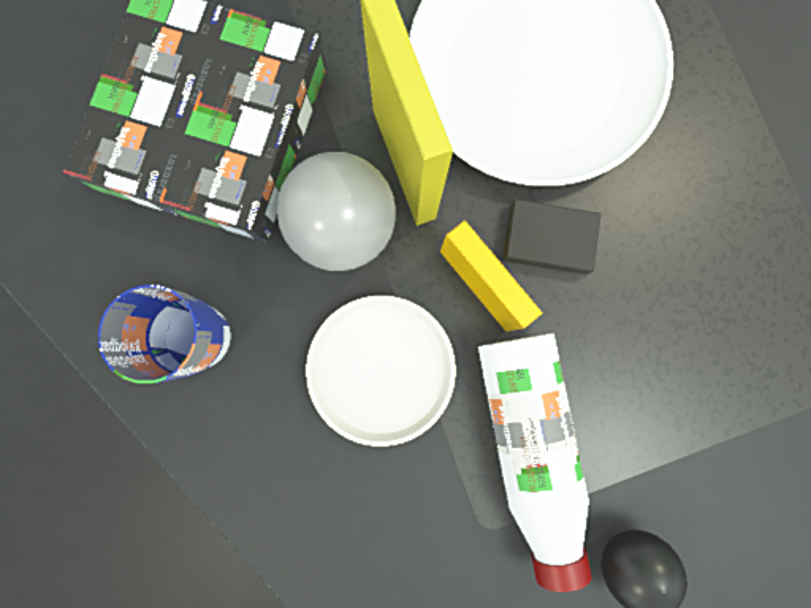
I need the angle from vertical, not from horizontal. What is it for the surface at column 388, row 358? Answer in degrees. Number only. 90
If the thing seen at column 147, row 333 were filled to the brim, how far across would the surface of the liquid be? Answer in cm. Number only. 4.7
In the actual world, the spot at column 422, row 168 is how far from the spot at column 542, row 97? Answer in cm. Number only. 14.9
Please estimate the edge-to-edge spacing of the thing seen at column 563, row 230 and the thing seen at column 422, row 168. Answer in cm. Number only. 4.6
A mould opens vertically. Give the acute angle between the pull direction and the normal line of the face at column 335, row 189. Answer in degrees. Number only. 7
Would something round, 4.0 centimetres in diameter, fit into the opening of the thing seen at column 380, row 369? yes
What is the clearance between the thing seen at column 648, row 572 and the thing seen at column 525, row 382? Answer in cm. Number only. 0.9
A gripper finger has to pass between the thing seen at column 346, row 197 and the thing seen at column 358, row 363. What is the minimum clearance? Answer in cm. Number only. 2.0
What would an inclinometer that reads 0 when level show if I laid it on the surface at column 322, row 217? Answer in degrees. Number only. 22
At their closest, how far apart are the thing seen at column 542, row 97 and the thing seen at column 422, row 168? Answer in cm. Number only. 1.3
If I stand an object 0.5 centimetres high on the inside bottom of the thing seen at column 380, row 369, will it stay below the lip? yes
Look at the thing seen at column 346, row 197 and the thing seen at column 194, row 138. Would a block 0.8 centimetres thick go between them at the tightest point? yes
